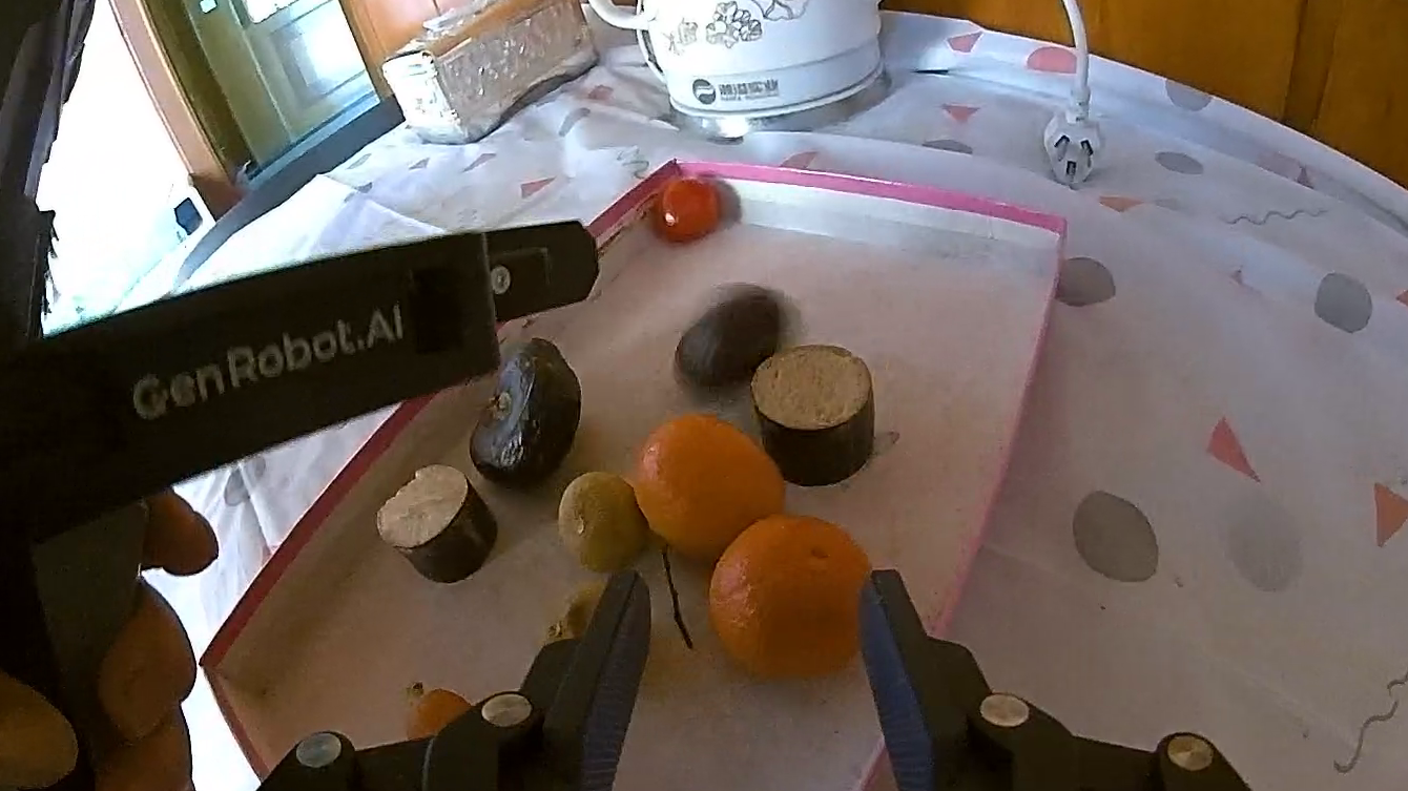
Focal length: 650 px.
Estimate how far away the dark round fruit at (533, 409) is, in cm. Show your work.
Actual size ≈ 4.6 cm
Edge pixels: (503, 485), (558, 350)
Size in pixels = √((558 − 503)² + (485 − 350)²) = 146 px
Depth = focal length × actual size / size in pixels = 650 × 4.6 / 146 = 20.5 cm
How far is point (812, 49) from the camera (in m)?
0.330
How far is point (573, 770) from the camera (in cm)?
6.7
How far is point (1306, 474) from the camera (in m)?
0.163
